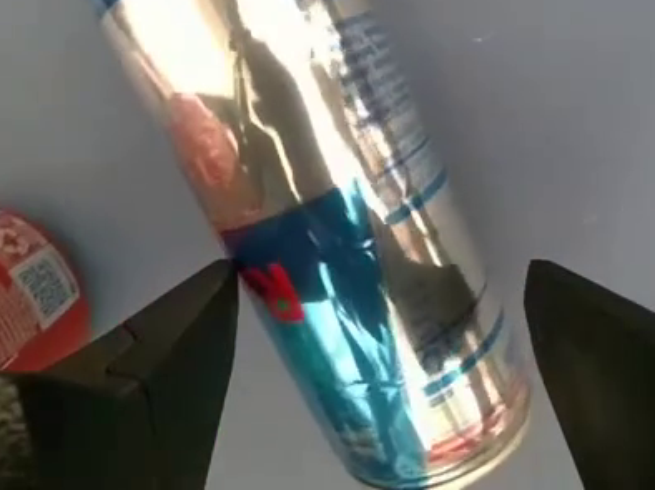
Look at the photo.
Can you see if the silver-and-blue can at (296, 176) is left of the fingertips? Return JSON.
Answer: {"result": true}
